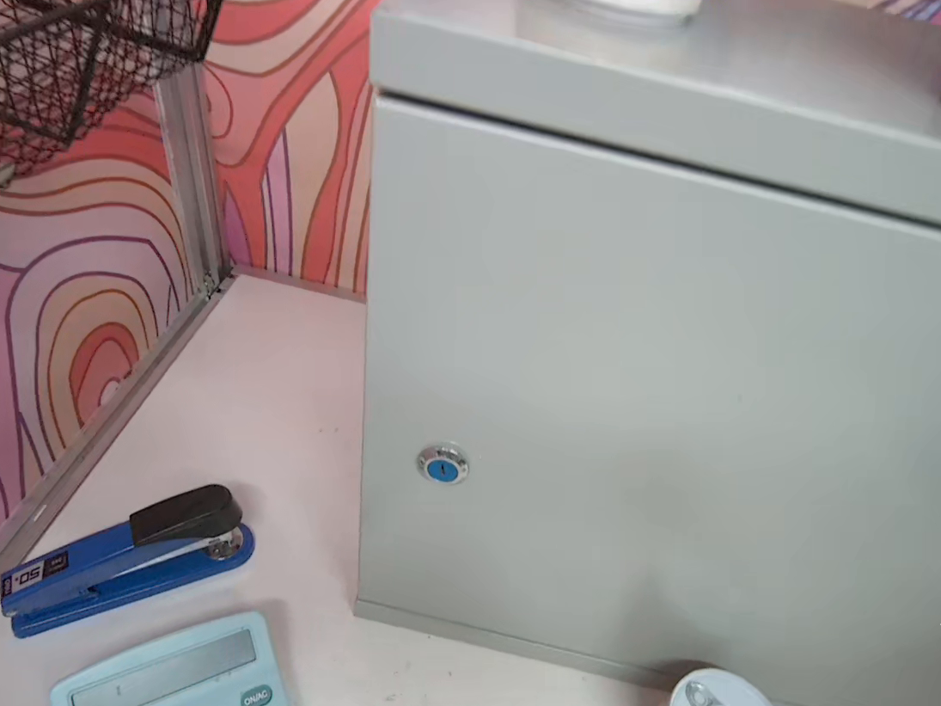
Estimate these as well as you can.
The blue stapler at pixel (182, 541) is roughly 5.4 cm across.
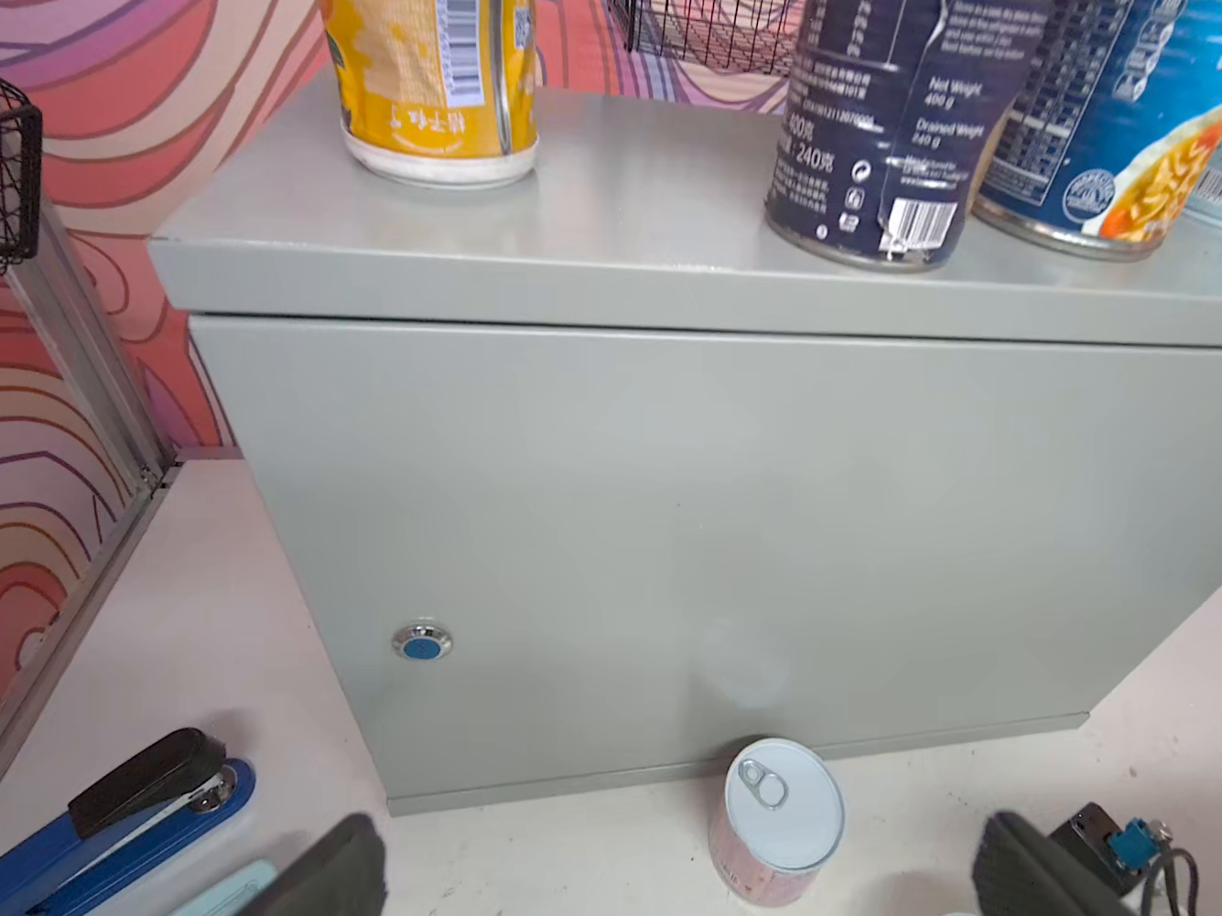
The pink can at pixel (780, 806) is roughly 7.1 cm across.
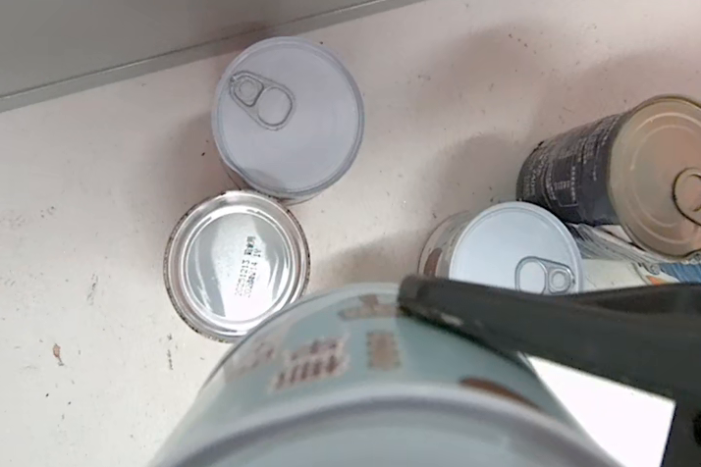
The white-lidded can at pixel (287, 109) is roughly 7.3 cm across.
